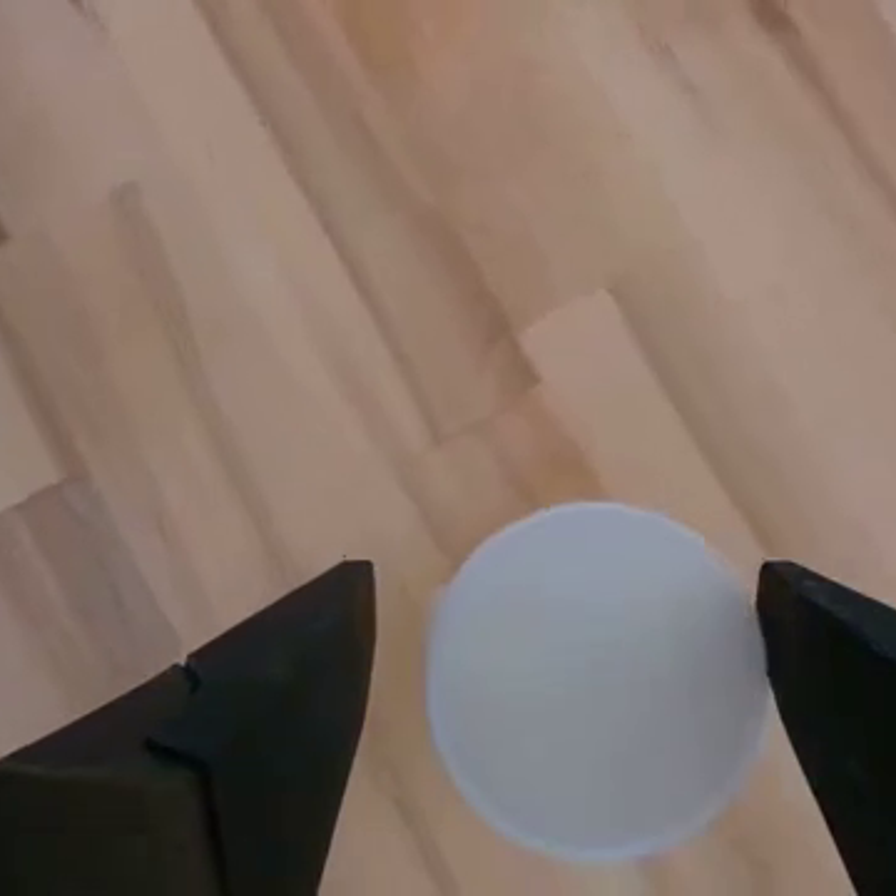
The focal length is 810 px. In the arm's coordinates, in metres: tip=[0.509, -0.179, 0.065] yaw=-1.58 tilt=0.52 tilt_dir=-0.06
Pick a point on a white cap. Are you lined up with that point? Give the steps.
White cap: pixel (596, 648)
Where the gripper would land: (576, 591)
Offset right in the picture ≈ 0.001 m
Offset up in the picture ≈ -0.007 m
Picture right, in the arm's axes = (cos(yaw), sin(yaw)) = (cos(-1.58), sin(-1.58)) = (-0.009, -1.000)
Picture up, in the arm's axes = (-sin(yaw), cos(yaw)) = (1.000, -0.009)
Move = offset right × picture right + offset up × picture up = 0.001 × (-0.009, -1.000) + (-0.007) × (1.000, -0.009) = (-0.007, -0.001) m
Goal = tip + move = (0.509, -0.179) + (-0.007, -0.001) = (0.502, -0.180) m
Distance to move = √((-0.007)² + (-0.001)²) = 0.007 m
Lined up (within 0.02 m)? 0.007 < 0.02, so yes
